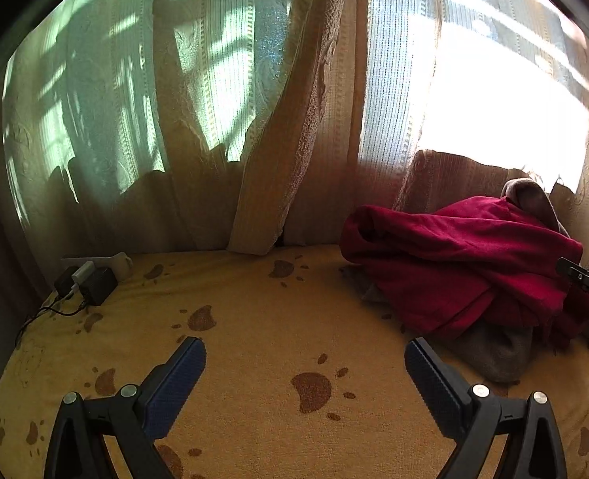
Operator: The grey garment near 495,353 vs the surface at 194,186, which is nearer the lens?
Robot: grey garment near 495,353
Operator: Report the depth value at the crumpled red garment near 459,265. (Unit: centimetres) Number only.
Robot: 22
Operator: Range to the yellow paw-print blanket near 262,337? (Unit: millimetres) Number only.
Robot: 252
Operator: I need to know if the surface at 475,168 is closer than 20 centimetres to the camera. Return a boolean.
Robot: False
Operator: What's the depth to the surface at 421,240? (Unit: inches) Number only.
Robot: 9
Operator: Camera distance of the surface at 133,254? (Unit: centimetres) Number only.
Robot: 42
